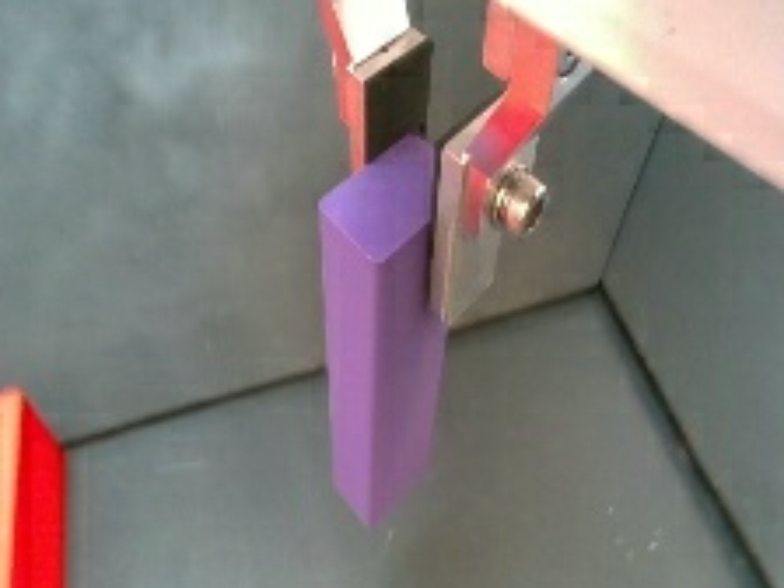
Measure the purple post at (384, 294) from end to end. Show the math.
True span: about 11.0 cm
Endpoints: (378, 160), (394, 506)
Span in pixels = sqrt((394 - 378)^2 + (506 - 160)^2) = 346 px
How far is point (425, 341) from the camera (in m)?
0.167
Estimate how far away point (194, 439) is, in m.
0.324
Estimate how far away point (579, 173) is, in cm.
35.5
